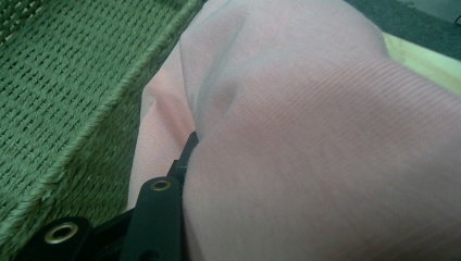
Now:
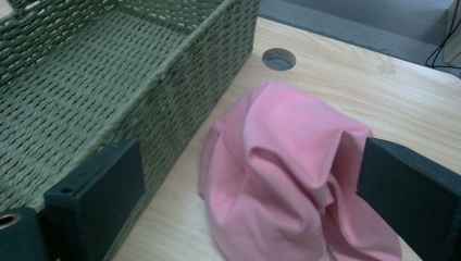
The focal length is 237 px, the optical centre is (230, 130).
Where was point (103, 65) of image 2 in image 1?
[78, 46]
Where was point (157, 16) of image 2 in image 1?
out of view
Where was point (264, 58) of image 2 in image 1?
hidden
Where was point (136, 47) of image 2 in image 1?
[114, 22]
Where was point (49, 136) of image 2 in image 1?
[25, 130]
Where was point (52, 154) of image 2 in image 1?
[29, 151]
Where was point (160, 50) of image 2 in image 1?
[140, 27]
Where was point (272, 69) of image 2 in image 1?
hidden
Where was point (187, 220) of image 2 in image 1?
hidden
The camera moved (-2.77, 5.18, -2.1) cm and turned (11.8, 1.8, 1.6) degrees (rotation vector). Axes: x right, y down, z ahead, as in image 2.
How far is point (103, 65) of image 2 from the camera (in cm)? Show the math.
In image 1: (78, 46)
Lens distortion: small
Corrected for the turn = (78, 46) rotated by (-11.8, -1.8, -1.6) degrees = (73, 101)
Parallax in y = 101 − 65 = 36 px
Pixels from centre = 101 − 130 = -29 px
Depth = (focal length × move down − pixels from centre × move ahead) / parallax = (237 × 5.18 − (-29) × (-2.1)) / 36 = (1227.66 − 60.9) / 36 = 1166.76 / 36 = 32.4 cm
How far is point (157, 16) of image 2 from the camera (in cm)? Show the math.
In image 1: out of view, so can't triangulate
Estimated depth ≈ 38.1 cm
